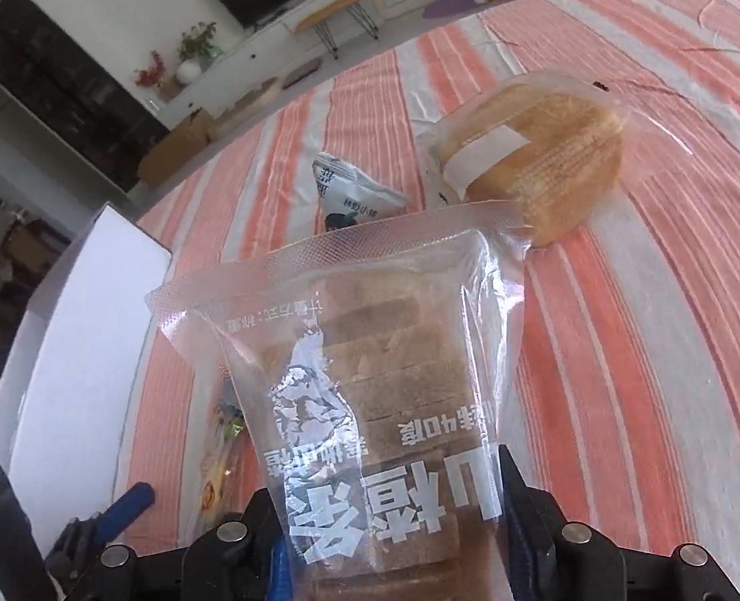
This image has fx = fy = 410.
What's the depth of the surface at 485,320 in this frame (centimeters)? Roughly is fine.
The z-distance from the camera to the surface at 485,320 is 12 centimeters.
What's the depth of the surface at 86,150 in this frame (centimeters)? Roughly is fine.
The z-distance from the camera to the surface at 86,150 is 270 centimeters.
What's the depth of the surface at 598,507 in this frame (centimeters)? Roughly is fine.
The z-distance from the camera to the surface at 598,507 is 11 centimeters.
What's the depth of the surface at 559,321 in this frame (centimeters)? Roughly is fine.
The z-distance from the camera to the surface at 559,321 is 16 centimeters.
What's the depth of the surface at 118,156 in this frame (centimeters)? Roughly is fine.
The z-distance from the camera to the surface at 118,156 is 282 centimeters.
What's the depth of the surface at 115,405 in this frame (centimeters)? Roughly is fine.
The z-distance from the camera to the surface at 115,405 is 31 centimeters.
